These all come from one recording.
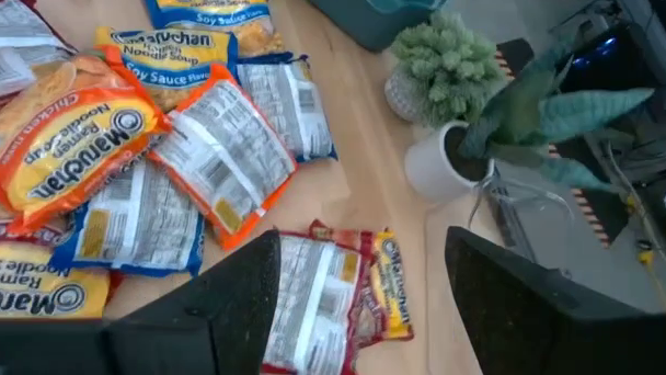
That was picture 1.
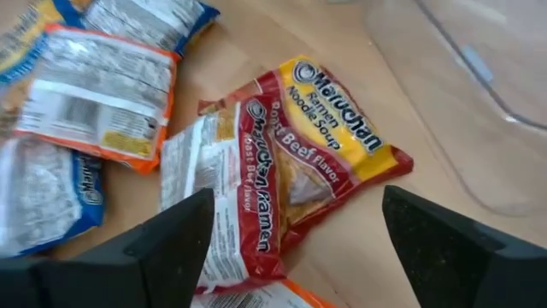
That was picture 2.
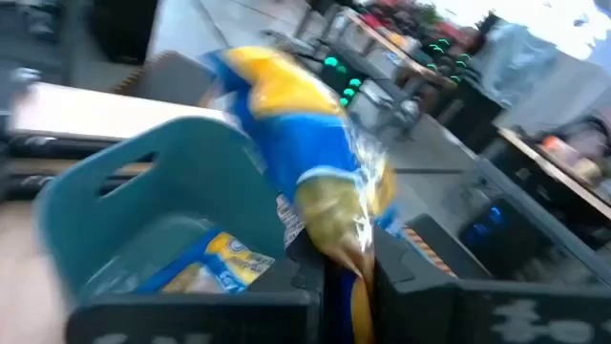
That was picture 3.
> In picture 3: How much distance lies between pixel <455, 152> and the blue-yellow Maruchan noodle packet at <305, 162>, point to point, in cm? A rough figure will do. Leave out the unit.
415
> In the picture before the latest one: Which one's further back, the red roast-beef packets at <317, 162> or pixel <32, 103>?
pixel <32, 103>
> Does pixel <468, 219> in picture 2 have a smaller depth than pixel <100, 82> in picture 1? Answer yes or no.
yes
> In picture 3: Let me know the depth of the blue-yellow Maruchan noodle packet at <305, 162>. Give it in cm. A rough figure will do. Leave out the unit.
9
